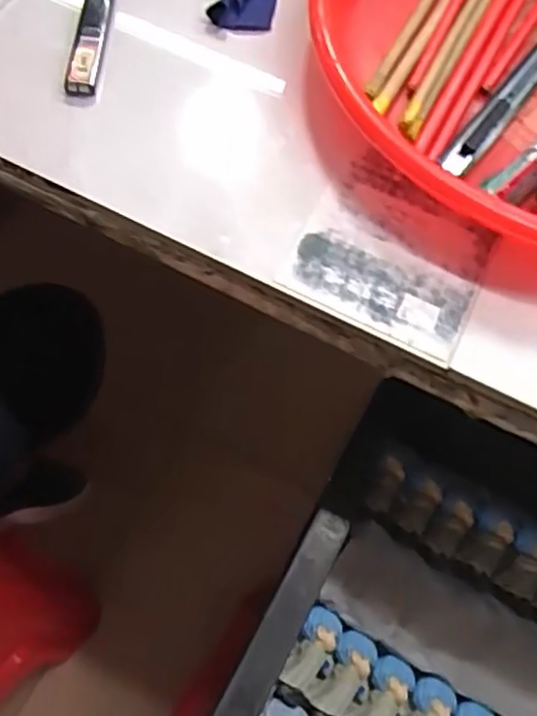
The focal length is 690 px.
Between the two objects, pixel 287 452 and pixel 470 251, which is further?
pixel 287 452

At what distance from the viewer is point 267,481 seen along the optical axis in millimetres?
1030

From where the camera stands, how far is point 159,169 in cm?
31.4

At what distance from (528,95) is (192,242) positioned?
0.588 feet

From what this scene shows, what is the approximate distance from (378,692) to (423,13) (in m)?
0.411

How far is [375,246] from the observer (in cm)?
30.8

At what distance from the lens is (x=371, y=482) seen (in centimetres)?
50.1

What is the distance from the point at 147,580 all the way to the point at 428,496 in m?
0.635

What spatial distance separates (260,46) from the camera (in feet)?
1.149

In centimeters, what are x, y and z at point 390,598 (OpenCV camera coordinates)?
(7.9, 15.7, 47.3)

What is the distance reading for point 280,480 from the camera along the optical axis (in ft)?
3.363

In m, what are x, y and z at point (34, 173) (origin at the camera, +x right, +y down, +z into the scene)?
(-0.107, -0.085, 0.309)

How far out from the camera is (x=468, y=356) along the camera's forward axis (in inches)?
11.53

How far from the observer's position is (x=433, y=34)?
34.6 centimetres

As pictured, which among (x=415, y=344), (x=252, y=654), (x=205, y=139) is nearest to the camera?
(x=415, y=344)

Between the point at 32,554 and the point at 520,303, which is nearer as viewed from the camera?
the point at 520,303

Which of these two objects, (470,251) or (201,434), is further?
(201,434)

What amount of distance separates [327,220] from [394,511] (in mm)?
261

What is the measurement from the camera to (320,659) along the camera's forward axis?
0.467 meters

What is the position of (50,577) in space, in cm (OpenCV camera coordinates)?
(-27.1, 27.3, 87.2)

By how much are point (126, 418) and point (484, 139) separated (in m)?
0.833

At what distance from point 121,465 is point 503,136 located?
2.811 feet

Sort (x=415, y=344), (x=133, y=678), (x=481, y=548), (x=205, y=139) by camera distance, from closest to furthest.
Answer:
1. (x=415, y=344)
2. (x=205, y=139)
3. (x=481, y=548)
4. (x=133, y=678)
